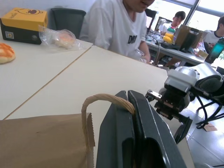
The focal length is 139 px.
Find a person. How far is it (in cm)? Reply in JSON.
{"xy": [119, 21], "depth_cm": 80.3}
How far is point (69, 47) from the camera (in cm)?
63.3
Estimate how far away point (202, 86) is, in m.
0.295
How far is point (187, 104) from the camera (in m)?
0.278
